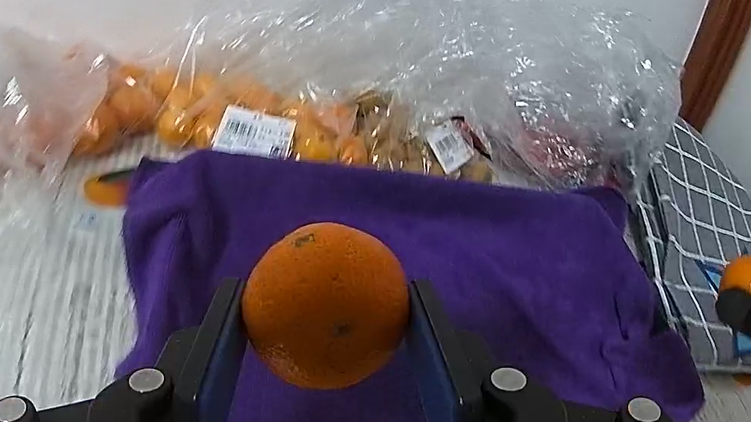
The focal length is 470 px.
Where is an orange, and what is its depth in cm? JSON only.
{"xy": [327, 297], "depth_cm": 10.2}
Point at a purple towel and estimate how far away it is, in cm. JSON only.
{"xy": [539, 273], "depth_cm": 32.1}
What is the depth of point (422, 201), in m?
0.334
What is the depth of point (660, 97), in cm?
34.7
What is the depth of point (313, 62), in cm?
38.3
